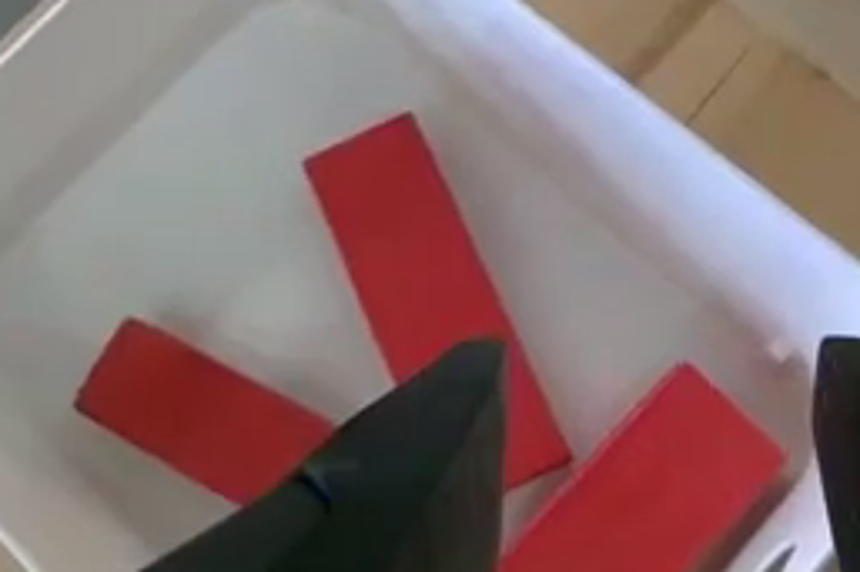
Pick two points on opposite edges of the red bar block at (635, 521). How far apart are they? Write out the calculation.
Actual span ≈ 2.9 cm
Endpoints: (580, 471), (689, 570)
Span in the image = √((689 − 580)² + (570 − 471)²) = 147 px
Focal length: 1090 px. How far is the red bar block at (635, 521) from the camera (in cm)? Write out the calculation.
Distance = focal length × actual span ÷ span in the image = 1090 × 2.9 ÷ 147 = 21.5 cm
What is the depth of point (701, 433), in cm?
22.4
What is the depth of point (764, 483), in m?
0.22
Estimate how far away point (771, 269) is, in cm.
20.4
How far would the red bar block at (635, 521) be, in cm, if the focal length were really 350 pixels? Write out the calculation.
Distance = focal length × actual span ÷ span in the image = 350 × 2.9 ÷ 147 = 6.9 cm
